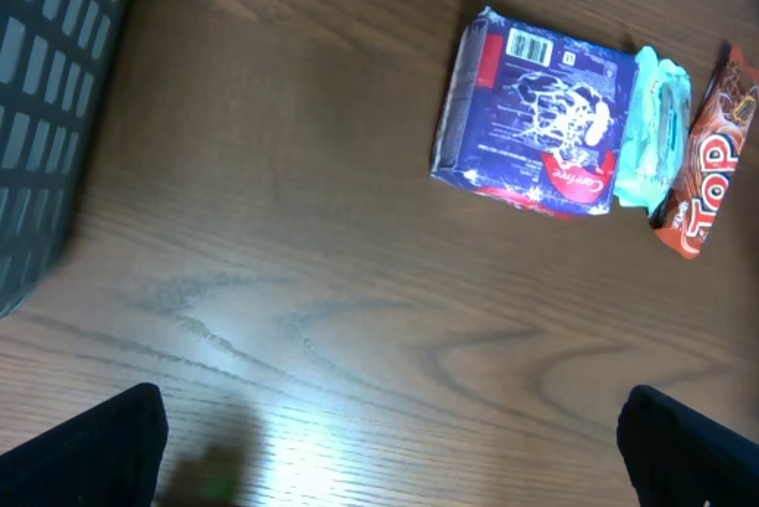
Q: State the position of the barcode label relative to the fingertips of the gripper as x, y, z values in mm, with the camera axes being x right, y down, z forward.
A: [96, -170, 232]
